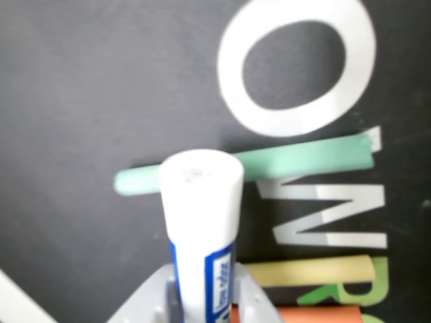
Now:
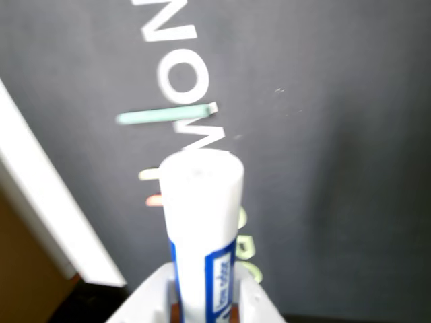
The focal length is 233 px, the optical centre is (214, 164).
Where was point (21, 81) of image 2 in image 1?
out of view
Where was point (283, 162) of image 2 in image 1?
out of view
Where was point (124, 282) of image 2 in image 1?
out of view
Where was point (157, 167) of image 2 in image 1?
hidden
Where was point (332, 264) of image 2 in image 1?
out of view
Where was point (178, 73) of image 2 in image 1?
[283, 56]
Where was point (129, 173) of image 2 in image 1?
[142, 277]
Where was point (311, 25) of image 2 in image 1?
out of view
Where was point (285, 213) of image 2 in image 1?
out of view
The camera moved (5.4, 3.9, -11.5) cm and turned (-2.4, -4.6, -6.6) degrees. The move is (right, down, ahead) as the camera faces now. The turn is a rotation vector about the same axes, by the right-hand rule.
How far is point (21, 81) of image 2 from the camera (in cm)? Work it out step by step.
Match in image 1: out of view, so can't triangulate
Depth by eye ≈ 22.6 cm
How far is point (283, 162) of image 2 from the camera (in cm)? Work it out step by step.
Match in image 1: out of view, so can't triangulate
Depth by eye ≈ 18.5 cm
